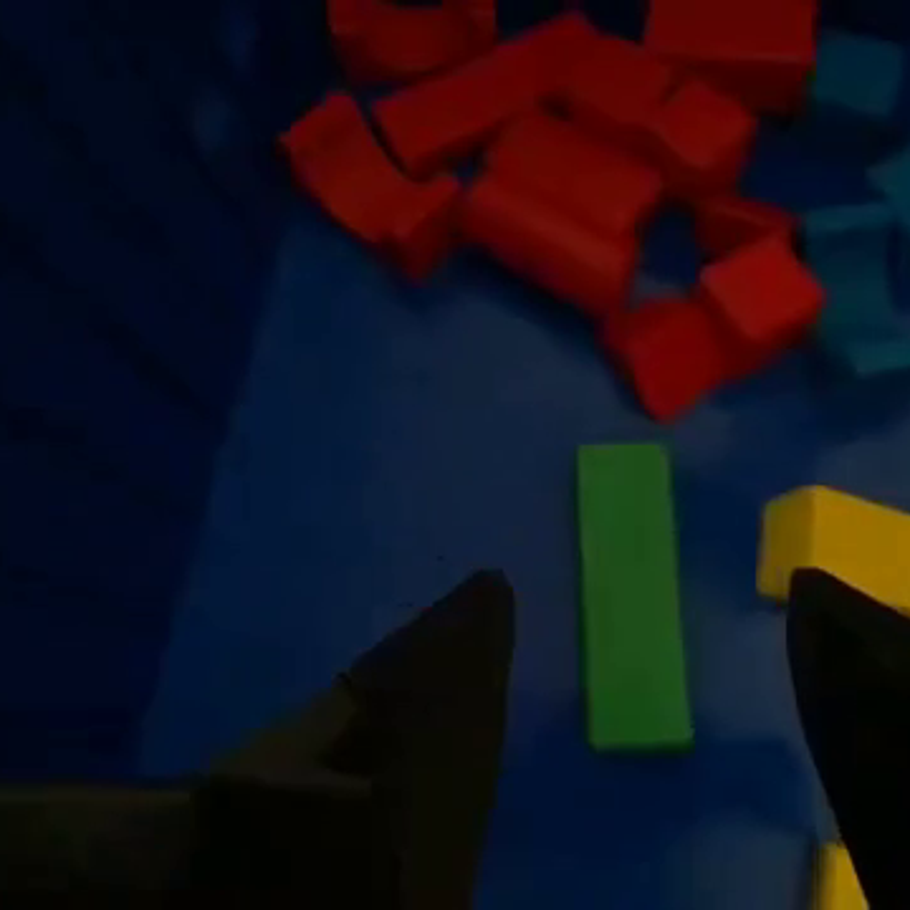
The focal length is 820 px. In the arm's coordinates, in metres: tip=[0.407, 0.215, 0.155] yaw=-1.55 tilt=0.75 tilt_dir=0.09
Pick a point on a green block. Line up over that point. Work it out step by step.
Green block: pixel (638, 706)
Spot straight below the gripper: (648, 712)
Offset right in the image ≈ -0.003 m
Offset up in the image ≈ 0.001 m
Image right, in the arm's axes = (cos(yaw), sin(yaw)) = (cos(-1.55), sin(-1.55)) = (0.021, -1.000)
Image up, in the arm's axes = (-sin(yaw), cos(yaw)) = (1.000, 0.021)
Move = offset right * image right + offset up * image up = -0.003 * (0.021, -1.000) + 0.001 * (1.000, 0.021) = (0.001, 0.003) m
Goal = tip + move = (0.407, 0.215) + (0.001, 0.003) = (0.408, 0.218) m
Length of the move = sqrt(0.001^2 + 0.003^2) = 0.003 m
Already lined up (within 0.02 m)? 0.003 < 0.02, so yes
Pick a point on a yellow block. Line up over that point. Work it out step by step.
Yellow block: pixel (891, 552)
Spot straight below the gripper: (648, 712)
Offset right in the image ≈ 0.073 m
Offset up in the image ≈ 0.044 m
Image right, in the arm's axes = (cos(yaw), sin(yaw)) = (cos(-1.55), sin(-1.55)) = (0.021, -1.000)
Image up, in the arm's axes = (-sin(yaw), cos(yaw)) = (1.000, 0.021)
Move = offset right * image right + offset up * image up = 0.073 * (0.021, -1.000) + 0.044 * (1.000, 0.021) = (0.046, -0.072) m
Goal = tip + move = (0.407, 0.215) + (0.046, -0.072) = (0.453, 0.143) m
Length of the move = sqrt(0.046^2 + (-0.072)^2) = 0.085 m
Already lined up (within 0.02 m)? 0.085 >= 0.02, so no
